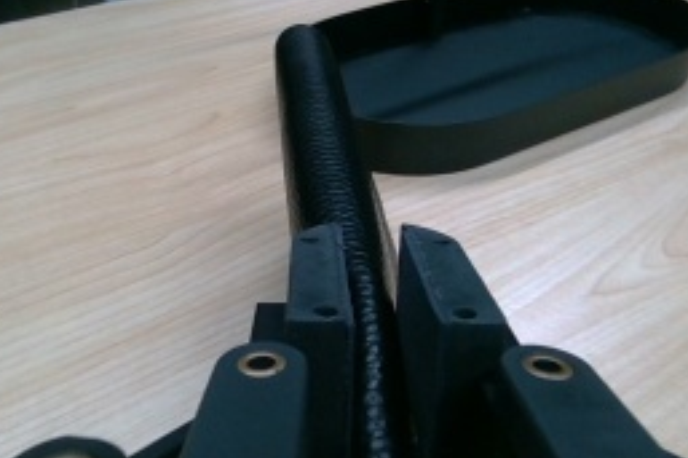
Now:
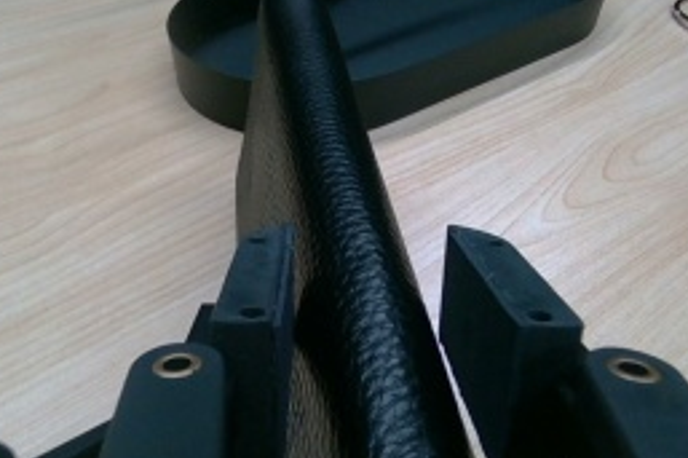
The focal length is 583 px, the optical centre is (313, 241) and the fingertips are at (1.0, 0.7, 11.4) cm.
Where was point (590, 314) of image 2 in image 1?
out of view
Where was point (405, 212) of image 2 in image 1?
[505, 250]
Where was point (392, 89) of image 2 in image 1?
[489, 131]
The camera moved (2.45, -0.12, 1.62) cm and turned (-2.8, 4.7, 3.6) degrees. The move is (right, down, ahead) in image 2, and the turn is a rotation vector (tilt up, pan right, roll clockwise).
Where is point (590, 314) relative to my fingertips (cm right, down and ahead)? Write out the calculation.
Same point in image 1: out of view, so can't triangulate
Estimated depth ≈ 20.8 cm
Right of the camera = (x - centre x) * depth / focal length = (590 - 313) * 20.8 / 583 = 9.9 cm
Down from the camera = (y - centre y) * depth / focal length = (314 - 241) * 20.8 / 583 = 2.6 cm
Offset = (right, down, depth) - fingertips = (9.9, 2.6, 20.8) - (1.0, 0.7, 11.4) = (8.9, 1.9, 9.4) cm
Between the fingers? no
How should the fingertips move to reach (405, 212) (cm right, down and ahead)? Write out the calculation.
Same point in image 1: (505, 250)
Lens distortion: small
Without the rotation = (505, 250) rotated by (2.8, -4.7, -3.6) degrees = (453, 211)
Disparity in x = 453 - 405 = 48 px
Pixels from centre = 453 - 313 = 140 px
Depth = (focal length * move right - pixels from centre * move ahead) / disparity = (583 * 2.45 - 140 * 1.62) / 48 = (1428.35 - 226.8) / 48 = 1201.55 / 48 = 25.0 cm
Right of the camera = (x - centre x) * depth / focal length = (405 - 313) * 25.0 / 583 = 3.9 cm
Down from the camera = (y - centre y) * depth / focal length = (212 - 241) * 25.0 / 583 = -1.2 cm
Offset = (right, down, depth) - fingertips = (3.9, -1.2, 25.0) - (1.0, 0.7, 11.4) = (2.9, -1.9, 13.6) cm
Between the fingers? no
